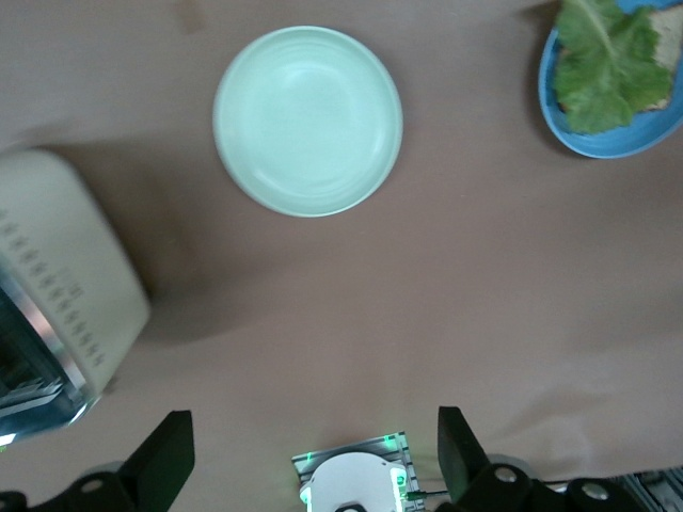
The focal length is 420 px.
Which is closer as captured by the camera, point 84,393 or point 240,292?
point 84,393

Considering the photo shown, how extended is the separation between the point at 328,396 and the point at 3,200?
1.542 ft

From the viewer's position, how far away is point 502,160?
1.644ft

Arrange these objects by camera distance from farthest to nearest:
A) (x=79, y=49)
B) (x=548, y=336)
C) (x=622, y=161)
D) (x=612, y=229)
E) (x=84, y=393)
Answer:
(x=548, y=336)
(x=612, y=229)
(x=622, y=161)
(x=79, y=49)
(x=84, y=393)

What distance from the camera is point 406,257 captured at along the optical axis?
1.793ft

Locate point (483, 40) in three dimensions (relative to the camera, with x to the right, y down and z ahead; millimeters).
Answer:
(150, -239, 443)

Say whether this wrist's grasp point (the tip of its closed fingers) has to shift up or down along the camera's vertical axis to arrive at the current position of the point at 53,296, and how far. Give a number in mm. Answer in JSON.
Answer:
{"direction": "up", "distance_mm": 30}

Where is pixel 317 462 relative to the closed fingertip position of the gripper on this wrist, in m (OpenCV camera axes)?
(-0.036, 0.279, 0.530)

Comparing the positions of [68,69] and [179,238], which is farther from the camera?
[179,238]

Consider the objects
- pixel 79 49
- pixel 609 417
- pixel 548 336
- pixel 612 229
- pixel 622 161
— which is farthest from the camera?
pixel 609 417

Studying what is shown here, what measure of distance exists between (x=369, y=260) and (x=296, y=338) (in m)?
0.156

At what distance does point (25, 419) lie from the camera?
388 mm

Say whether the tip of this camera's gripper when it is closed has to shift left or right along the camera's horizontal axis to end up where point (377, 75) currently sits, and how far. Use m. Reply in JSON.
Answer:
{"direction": "right", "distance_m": 0.044}

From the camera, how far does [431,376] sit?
63.5 centimetres

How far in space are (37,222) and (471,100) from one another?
0.461m

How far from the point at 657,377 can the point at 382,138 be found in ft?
1.988

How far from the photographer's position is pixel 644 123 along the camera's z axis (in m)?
0.479

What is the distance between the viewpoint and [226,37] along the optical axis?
0.425 meters

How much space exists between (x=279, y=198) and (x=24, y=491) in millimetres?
666

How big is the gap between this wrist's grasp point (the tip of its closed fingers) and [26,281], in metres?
0.320

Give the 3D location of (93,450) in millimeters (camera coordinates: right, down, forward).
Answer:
(-400, 302, 651)

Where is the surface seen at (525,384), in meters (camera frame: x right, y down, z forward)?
(0.288, 0.198, 0.655)

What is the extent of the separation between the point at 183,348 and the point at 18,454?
0.341 meters

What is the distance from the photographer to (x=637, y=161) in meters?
0.514

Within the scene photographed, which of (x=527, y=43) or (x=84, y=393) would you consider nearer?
(x=84, y=393)

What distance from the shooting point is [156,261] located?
0.524m

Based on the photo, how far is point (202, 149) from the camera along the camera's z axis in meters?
0.471
